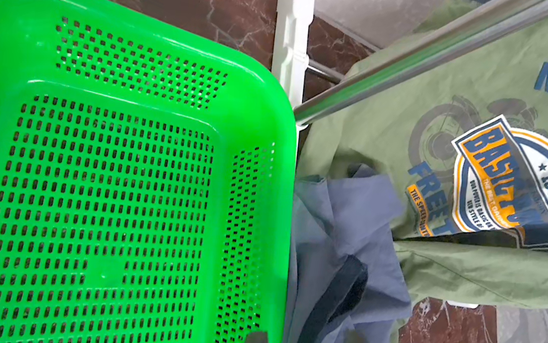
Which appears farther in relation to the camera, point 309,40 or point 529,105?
point 309,40

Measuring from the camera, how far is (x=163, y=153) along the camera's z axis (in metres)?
0.355

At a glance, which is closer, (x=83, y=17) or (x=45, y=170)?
(x=83, y=17)

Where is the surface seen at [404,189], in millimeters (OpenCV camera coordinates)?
(175, 23, 437)

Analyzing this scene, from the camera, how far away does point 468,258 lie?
1.231 feet

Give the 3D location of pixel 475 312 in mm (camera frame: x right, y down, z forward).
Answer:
(364, 237, 586)

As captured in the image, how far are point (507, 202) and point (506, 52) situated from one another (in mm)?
146

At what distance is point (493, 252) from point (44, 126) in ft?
1.503

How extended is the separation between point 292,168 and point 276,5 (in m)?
0.249

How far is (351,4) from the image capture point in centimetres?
49.2

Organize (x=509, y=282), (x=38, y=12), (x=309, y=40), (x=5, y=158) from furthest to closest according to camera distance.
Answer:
(x=309, y=40) > (x=509, y=282) > (x=5, y=158) > (x=38, y=12)

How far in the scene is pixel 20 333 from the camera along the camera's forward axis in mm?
292

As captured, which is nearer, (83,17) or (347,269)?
(83,17)

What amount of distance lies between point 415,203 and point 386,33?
0.902ft

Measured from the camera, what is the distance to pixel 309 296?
0.336 meters

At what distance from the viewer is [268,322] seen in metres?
0.289

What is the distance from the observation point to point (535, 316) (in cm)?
62.0

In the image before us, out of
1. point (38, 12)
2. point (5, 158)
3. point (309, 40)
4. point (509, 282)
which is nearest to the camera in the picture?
point (38, 12)

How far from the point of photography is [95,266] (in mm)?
317

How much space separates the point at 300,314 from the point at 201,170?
17.1 centimetres

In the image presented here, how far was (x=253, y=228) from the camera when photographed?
32.9cm

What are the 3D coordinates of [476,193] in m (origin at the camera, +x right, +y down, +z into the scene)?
(0.232, 0.024, 0.368)

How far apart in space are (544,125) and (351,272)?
0.241m
